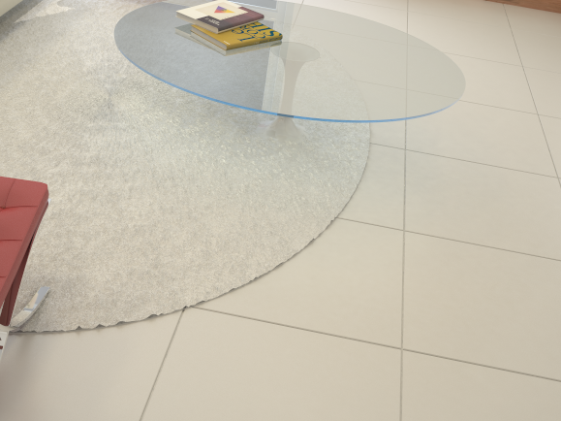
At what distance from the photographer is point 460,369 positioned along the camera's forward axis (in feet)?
8.88

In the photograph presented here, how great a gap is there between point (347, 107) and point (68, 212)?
1.11m

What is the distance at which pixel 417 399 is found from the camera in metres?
2.57

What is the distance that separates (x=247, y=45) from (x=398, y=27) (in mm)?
2008

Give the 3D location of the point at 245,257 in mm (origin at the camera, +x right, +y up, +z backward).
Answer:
(-122, -162, -3028)

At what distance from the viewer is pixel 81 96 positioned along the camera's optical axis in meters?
3.92

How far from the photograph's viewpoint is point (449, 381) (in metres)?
2.65

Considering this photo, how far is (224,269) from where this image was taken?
2.96 metres

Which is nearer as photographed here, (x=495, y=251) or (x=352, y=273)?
(x=352, y=273)

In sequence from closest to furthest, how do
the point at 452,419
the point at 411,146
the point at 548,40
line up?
the point at 452,419
the point at 411,146
the point at 548,40

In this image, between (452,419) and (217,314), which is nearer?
(452,419)

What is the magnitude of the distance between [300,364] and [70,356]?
2.22ft

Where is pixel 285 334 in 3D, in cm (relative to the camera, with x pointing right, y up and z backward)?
(1, -38, -273)

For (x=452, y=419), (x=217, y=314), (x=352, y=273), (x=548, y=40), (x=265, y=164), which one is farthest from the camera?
(x=548, y=40)

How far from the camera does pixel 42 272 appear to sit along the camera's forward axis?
2.80m

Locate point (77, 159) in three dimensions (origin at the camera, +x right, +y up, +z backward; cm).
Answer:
(-82, 20, -343)

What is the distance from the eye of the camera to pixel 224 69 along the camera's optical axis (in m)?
3.42

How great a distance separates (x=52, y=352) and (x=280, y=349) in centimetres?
67

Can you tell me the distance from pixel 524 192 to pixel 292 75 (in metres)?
1.15

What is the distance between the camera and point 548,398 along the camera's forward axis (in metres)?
2.65

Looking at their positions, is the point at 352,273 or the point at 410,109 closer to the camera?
the point at 352,273

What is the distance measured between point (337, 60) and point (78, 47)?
152 cm

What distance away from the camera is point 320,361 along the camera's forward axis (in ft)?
8.68
